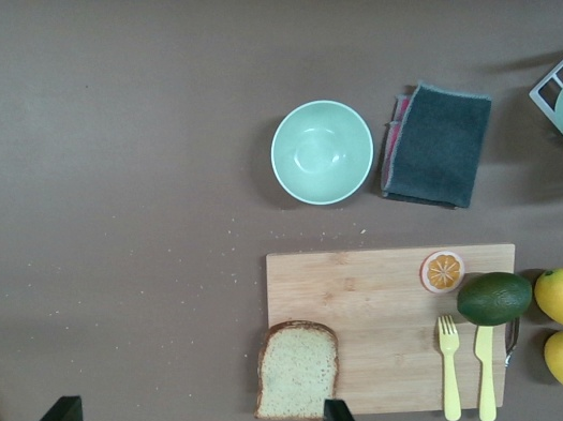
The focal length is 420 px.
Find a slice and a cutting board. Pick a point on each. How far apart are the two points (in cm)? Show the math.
Slice: at (299, 361), depth ≈ 56.1 cm
Cutting board: at (366, 294), depth ≈ 55.9 cm
Difference in the image plane ≈ 12.8 cm
Depth difference = 56.1 − 55.9 = 0.2 cm
Straight-line distance = √(difference in the image plane² + depth difference²) = √(12.8² + 0.2²) = 12.8 cm
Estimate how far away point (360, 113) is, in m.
0.528
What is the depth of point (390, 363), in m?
0.577
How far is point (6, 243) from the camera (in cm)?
57.1
